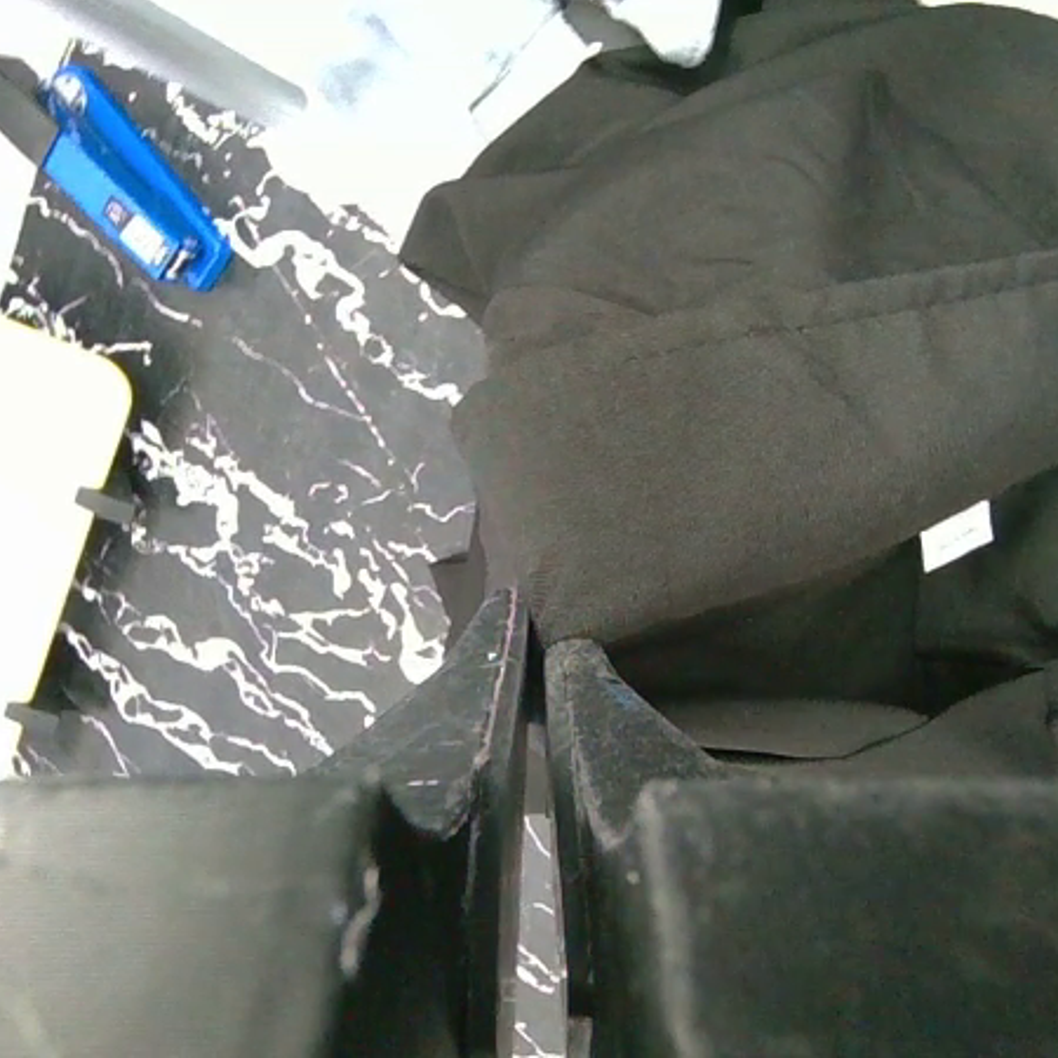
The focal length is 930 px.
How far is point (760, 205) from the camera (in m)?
0.23
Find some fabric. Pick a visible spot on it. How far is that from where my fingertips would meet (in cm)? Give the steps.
Where the fingertips would meet: at (535, 617), depth ≈ 14.9 cm
Fabric: at (871, 224), depth ≈ 24.1 cm
Ahead = object depth − fingertip depth = 24.1 − 14.9 = 9.2 cm
Right of the fingertips ≈ 8.7 cm
Down from the fingertips ≈ -9.1 cm
Total distance = √(ahead² + right² + down²) = √(9.2² + 8.7² + (-9.1)²) = 15.6 cm
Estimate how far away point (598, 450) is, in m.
0.13
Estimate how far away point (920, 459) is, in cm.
14.6
